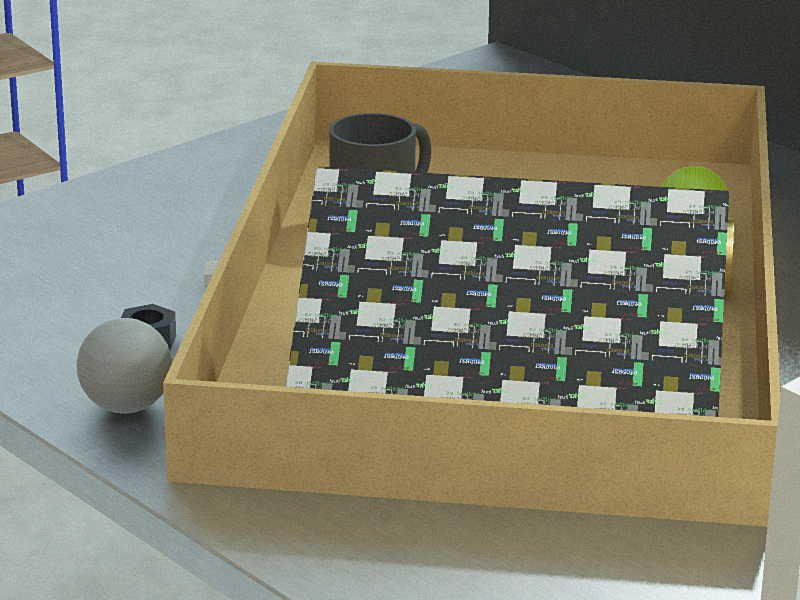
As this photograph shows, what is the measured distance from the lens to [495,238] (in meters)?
1.546

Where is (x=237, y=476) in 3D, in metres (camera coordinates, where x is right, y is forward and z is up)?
(-0.108, 1.492, -0.117)

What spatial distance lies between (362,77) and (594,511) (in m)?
0.642

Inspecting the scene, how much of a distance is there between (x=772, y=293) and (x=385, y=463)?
0.319 m

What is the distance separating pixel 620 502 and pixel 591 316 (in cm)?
13.2

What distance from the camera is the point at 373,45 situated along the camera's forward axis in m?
4.127

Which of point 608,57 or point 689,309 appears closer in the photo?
point 689,309

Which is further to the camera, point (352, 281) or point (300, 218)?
point (300, 218)

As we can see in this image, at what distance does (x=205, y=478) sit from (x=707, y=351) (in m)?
0.345

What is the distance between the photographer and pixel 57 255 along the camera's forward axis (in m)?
1.811

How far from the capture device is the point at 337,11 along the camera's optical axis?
4.292 meters

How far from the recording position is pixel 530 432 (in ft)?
4.754

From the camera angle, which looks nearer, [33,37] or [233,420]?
[233,420]

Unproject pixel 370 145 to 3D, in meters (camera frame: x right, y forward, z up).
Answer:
(-0.023, 1.784, 0.123)

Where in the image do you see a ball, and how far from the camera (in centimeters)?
[123,365], 154.2 centimeters

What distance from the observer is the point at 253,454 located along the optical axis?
148.3 centimetres

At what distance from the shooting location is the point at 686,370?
4.897 feet

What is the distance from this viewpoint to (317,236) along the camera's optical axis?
1.557 meters
